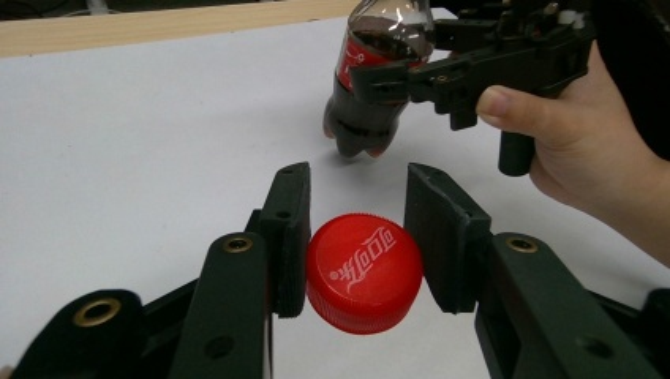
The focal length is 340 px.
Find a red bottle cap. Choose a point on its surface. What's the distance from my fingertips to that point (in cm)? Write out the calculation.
Where the fingertips would meet: pixel (364, 212), depth: about 11.4 cm
Red bottle cap: pixel (364, 256), depth: about 9.1 cm
Ahead = object depth - fingertip depth = 9.1 - 11.4 = -2.3 cm
Right of the fingertips: about -0.2 cm
Down from the fingertips: about 1.0 cm
Straight-line distance = sqrt(ahead^2 + right^2 + down^2) = sqrt((-2.3)^2 + (-0.2)^2 + 1.0^2) = 2.5 cm
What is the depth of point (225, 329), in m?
0.05
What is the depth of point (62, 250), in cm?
22.6
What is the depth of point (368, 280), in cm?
8.7
